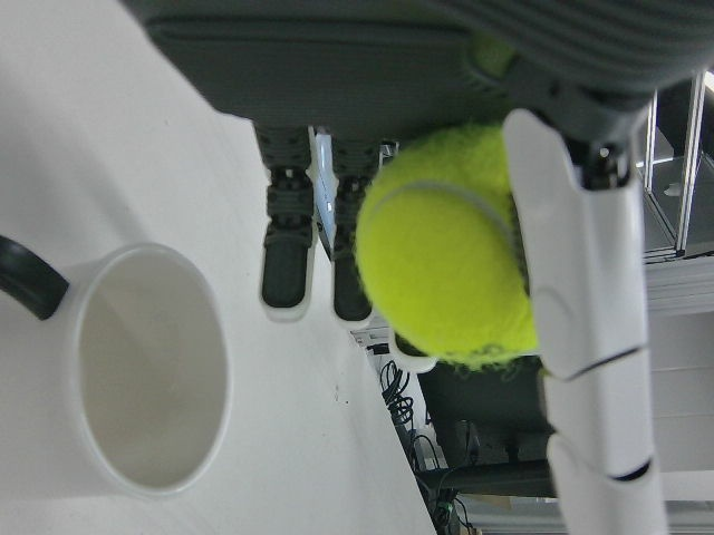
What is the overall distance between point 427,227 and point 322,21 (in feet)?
0.145

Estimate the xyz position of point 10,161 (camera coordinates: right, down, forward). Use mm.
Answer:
(-166, -50, 245)

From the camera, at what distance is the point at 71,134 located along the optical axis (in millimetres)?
284

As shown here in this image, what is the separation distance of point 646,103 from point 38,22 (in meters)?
0.311

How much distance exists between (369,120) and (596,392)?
0.204 ft

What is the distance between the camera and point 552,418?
3.45 inches

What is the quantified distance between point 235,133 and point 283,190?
1.037 ft

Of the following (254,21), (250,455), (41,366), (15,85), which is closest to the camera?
(254,21)

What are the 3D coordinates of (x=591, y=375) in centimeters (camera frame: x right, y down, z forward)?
(3.6, 1.7, 7.9)

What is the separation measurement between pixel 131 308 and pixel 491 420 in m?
1.000

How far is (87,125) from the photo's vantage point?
0.295 metres

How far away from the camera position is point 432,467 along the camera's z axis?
47.28 inches

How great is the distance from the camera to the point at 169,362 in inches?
9.84

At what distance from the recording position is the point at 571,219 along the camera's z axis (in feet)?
0.246

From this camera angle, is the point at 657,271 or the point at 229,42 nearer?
the point at 229,42

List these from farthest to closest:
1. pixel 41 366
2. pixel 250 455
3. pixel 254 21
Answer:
pixel 250 455, pixel 41 366, pixel 254 21

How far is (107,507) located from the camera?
0.272 metres

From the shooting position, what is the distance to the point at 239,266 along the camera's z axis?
439mm

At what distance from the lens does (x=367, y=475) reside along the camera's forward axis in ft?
2.269

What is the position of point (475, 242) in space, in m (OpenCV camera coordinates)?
(0.023, -0.005, 0.102)

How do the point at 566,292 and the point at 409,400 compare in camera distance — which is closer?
the point at 566,292

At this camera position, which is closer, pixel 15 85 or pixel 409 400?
pixel 15 85
